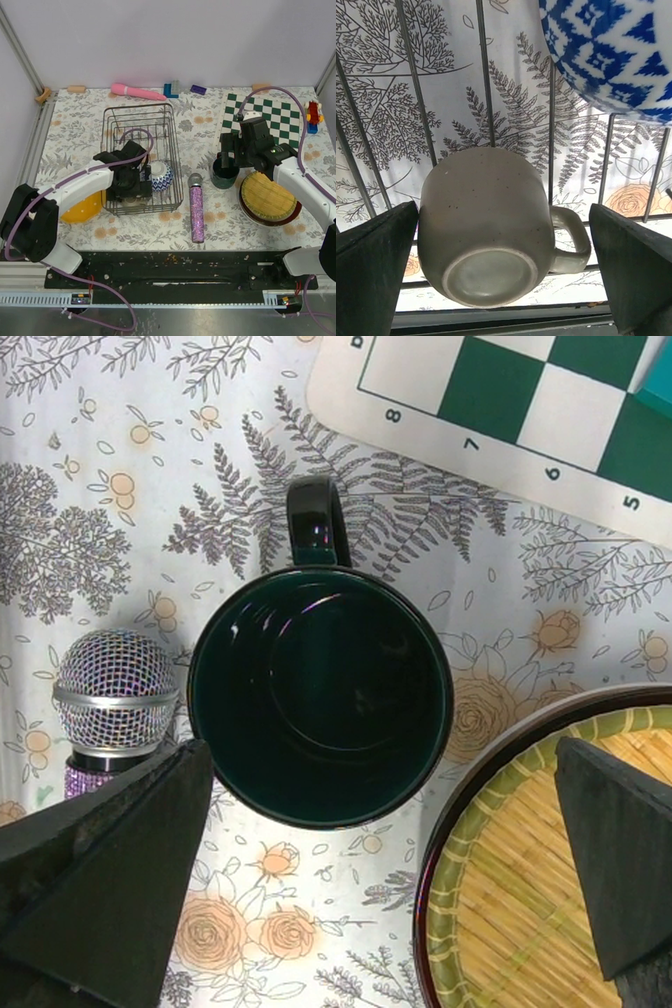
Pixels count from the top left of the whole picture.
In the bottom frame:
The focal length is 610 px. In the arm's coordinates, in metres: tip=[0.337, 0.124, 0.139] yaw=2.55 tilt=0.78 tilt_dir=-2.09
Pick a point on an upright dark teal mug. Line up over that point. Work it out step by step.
Upright dark teal mug: pixel (321, 698)
Going straight down, the gripper lands at: (404, 690)
Gap right in the image ≈ -0.039 m
Gap up in the image ≈ -0.003 m
Image right, in the arm's axes = (cos(yaw), sin(yaw)) = (cos(2.55), sin(2.55)) = (-0.830, 0.558)
Image up, in the arm's axes = (-sin(yaw), cos(yaw)) = (-0.558, -0.830)
Move = gap right × image right + gap up × image up = -0.039 × (-0.830, 0.558) + (-0.003) × (-0.558, -0.830) = (0.034, -0.019) m
Target = tip + move = (0.337, 0.124) + (0.034, -0.019) = (0.371, 0.105) m
Distance to move = √(0.034² + (-0.019)²) = 0.039 m
Lined up before moving (within 0.02 m)? 0.039 ≥ 0.02, so no
